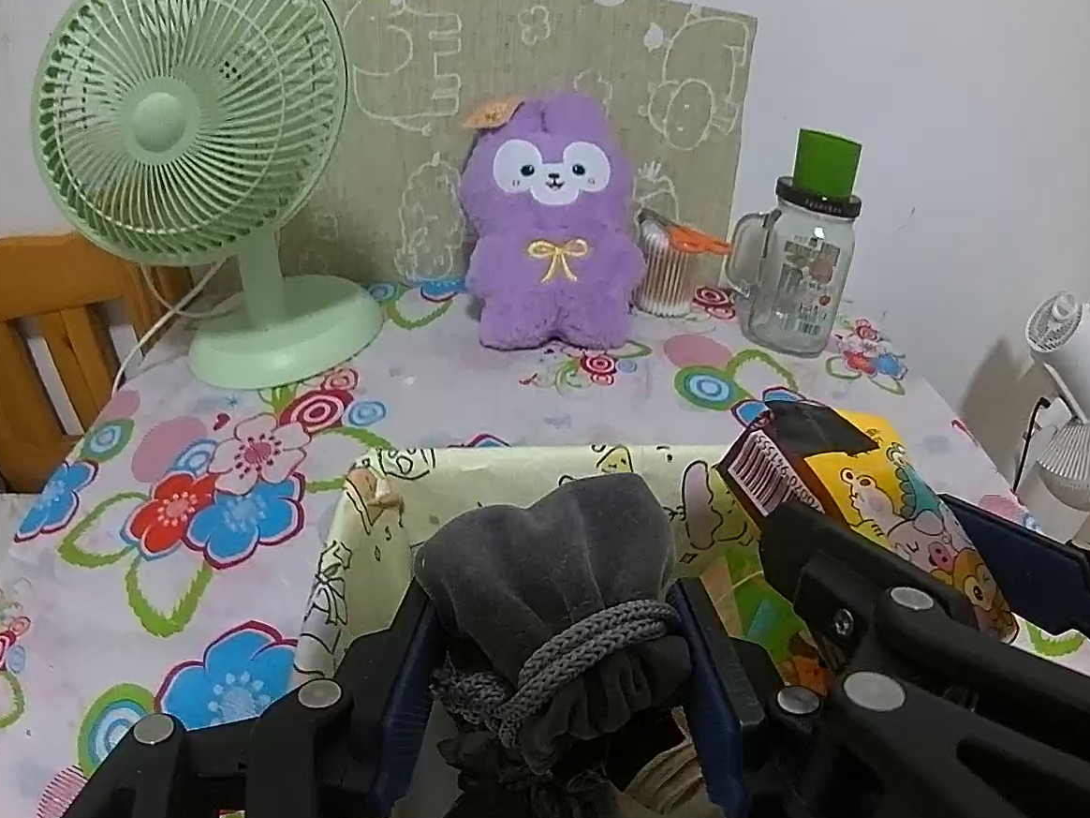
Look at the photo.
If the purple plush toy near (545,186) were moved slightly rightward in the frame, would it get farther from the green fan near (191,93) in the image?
yes

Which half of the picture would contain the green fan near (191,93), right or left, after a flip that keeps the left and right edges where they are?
left

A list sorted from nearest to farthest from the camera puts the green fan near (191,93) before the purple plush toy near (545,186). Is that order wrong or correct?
correct

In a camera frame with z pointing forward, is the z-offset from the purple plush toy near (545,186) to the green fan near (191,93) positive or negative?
negative

